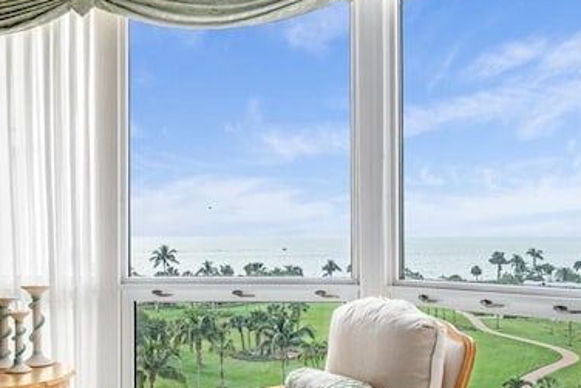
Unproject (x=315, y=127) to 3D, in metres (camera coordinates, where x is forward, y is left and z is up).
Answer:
(3.29, -0.12, 0.32)

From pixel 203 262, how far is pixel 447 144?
128cm

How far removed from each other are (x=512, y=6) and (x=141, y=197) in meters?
1.88

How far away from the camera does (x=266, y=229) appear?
3.31 meters

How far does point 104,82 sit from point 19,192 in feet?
2.22

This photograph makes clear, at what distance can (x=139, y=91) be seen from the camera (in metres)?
3.39

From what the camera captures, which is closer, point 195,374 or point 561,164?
point 561,164

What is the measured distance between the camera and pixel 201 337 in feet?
10.8

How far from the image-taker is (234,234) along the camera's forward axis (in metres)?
3.32

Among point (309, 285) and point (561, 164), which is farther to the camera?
point (309, 285)

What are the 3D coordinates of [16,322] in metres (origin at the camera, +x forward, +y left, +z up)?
(2.82, 1.18, -0.55)

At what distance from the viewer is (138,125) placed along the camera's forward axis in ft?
11.1

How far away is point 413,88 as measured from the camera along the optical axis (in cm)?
314

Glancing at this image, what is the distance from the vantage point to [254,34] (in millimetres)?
3350

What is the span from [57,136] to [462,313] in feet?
6.67

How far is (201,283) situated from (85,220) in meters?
0.64

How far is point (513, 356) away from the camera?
9.11ft

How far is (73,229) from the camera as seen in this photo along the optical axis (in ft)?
10.6

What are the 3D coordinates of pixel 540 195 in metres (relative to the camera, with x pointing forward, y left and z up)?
(2.72, -0.96, -0.01)

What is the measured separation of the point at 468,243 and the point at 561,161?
1.64ft
